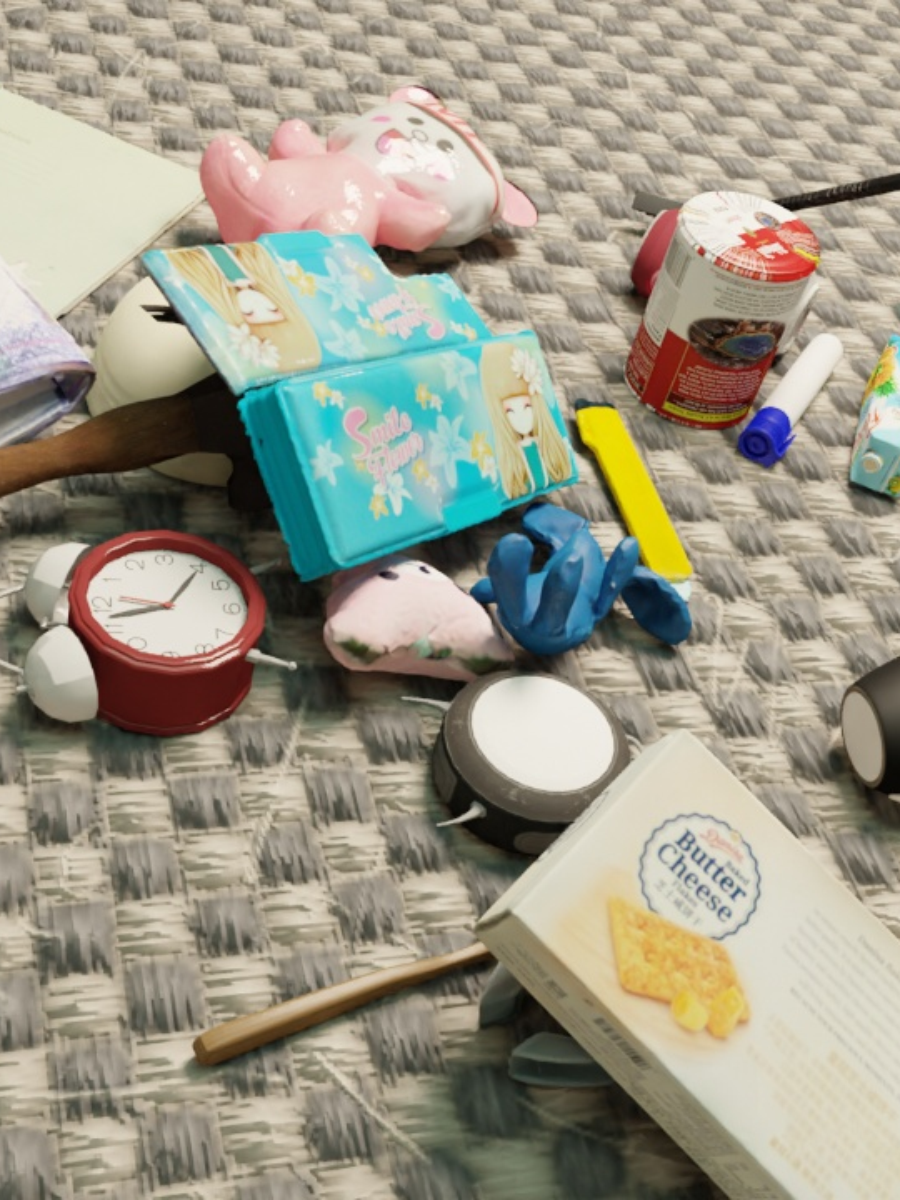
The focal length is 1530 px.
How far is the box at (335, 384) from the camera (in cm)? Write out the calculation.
Edge pixels: (288, 232), (440, 538)
True span across the view ≈ 17.6 cm
Span in the image = √((440 − 288)² + (538 − 232)²) = 342 px
Depth = focal length × true span ÷ span in the image = 1530 × 17.6 ÷ 342 = 78.7 cm
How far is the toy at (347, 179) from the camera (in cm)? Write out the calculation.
Edge pixels: (219, 230), (497, 159)
True span across the view ≈ 18.6 cm
Span in the image = √((497 − 219)² + (230 − 159)²) = 287 px
Depth = focal length × true span ÷ span in the image = 1530 × 18.6 ÷ 287 = 99.2 cm
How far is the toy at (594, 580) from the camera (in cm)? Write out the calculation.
Edge pixels: (472, 595), (682, 596)
True span across the view ≈ 10.6 cm
Span in the image = √((682 − 472)² + (596 − 595)²) = 210 px
Depth = focal length × true span ÷ span in the image = 1530 × 10.6 ÷ 210 = 77.2 cm
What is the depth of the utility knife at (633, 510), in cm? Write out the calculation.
Edge pixels: (591, 405), (688, 599)
True span across the view ≈ 12.5 cm
Span in the image = √((688 − 591)² + (599 − 405)²) = 217 px
Depth = focal length × true span ÷ span in the image = 1530 × 12.5 ÷ 217 = 88.1 cm
